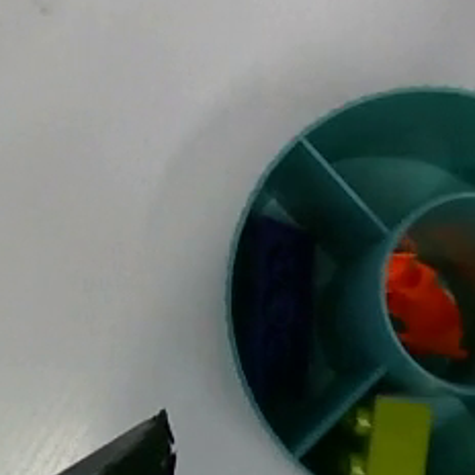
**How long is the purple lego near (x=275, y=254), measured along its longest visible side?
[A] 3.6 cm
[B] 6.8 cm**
B

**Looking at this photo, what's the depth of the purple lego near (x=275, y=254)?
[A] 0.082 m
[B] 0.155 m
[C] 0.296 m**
C

